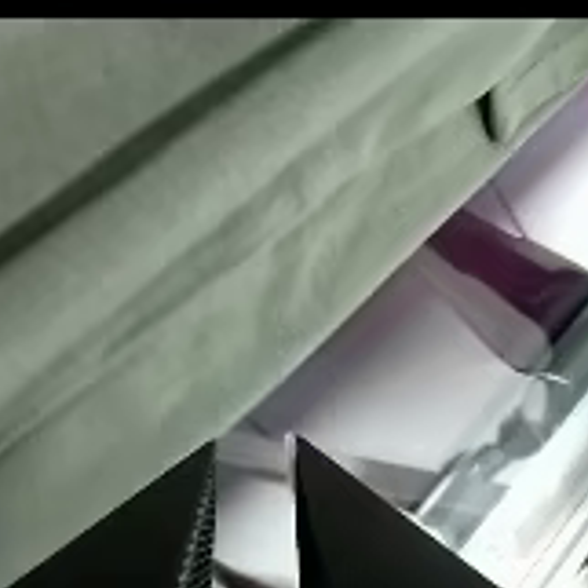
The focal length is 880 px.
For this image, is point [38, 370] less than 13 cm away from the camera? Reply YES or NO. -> NO
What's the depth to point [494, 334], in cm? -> Depth: 41.3 cm.
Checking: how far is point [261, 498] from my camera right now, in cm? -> Maybe 31.4 cm.
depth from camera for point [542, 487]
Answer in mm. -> It's roughly 493 mm from the lens.
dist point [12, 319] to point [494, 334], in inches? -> Close to 10.2 in.
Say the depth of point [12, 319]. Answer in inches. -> Estimated at 8.3 in.
